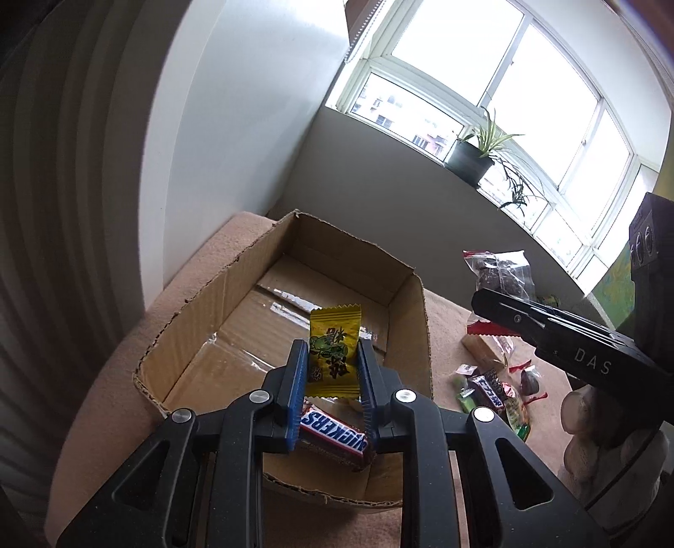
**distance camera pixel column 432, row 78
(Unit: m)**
Roughly 1.04 m

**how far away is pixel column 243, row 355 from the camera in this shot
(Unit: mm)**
Roughly 192 mm

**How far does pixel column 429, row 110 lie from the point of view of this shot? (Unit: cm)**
Roughly 119 cm

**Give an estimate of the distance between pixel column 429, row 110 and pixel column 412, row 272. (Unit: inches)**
Roughly 55 in

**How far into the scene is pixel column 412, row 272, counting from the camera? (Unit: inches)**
Roughly 12 in

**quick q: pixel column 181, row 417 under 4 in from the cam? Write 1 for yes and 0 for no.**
1

